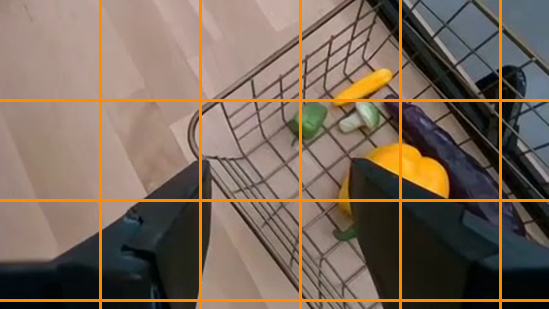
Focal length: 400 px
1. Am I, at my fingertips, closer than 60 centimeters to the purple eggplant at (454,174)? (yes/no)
yes
